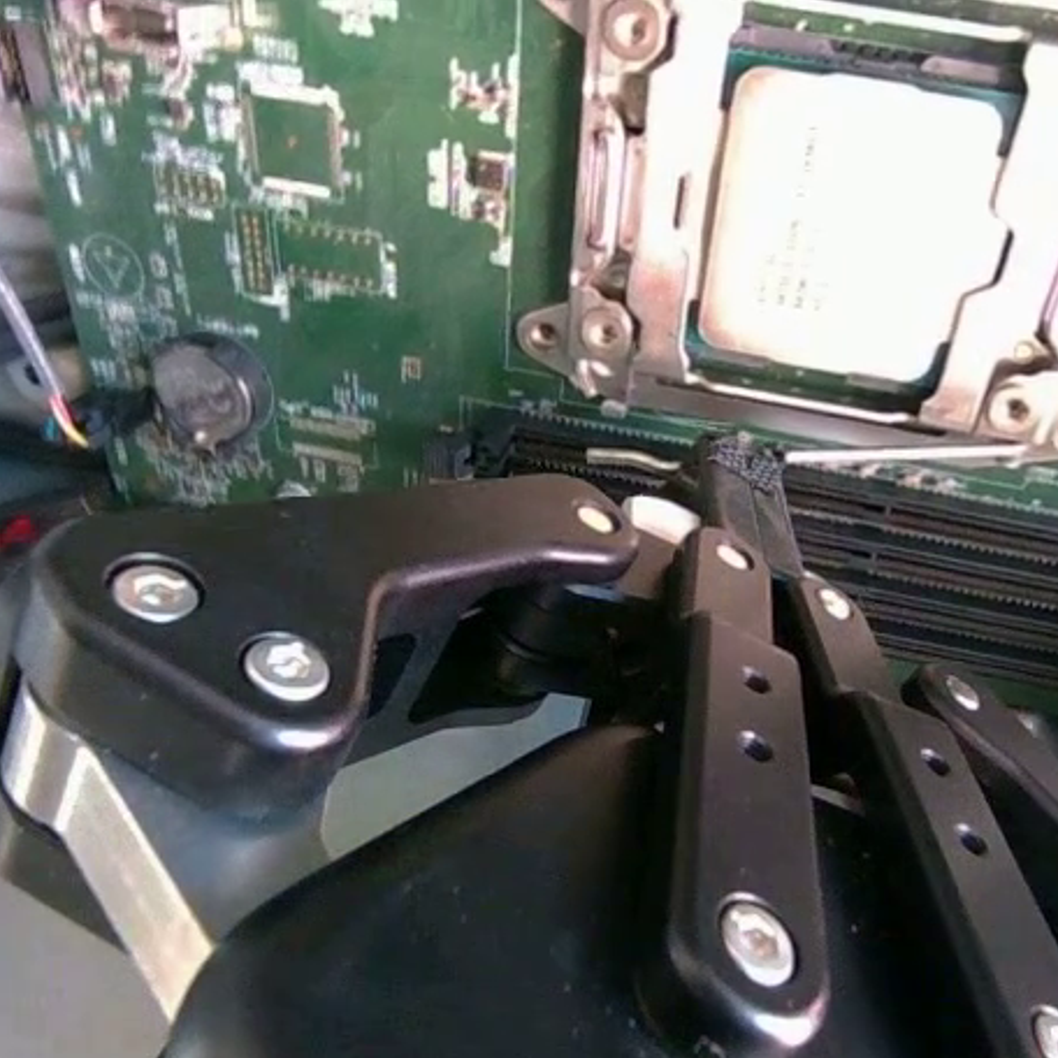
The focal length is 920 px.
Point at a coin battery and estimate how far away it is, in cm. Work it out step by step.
Pixel: (209, 397)
Endpoints: (202, 335), (222, 454)
Size in pixels = sqrt((222 - 202)^2 + (454 - 335)^2) = 121 px
True size: about 2.4 cm
Distance from the camera = focal length * true size / size in pixels = 920 * 2.4 / 121 = 18.2 cm
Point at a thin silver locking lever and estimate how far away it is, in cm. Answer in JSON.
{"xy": [940, 451], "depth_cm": 16.1}
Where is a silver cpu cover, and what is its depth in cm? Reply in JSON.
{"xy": [620, 228], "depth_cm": 14.6}
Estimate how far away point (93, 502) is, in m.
0.194
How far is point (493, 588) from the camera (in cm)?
9.9
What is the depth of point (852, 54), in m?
0.129
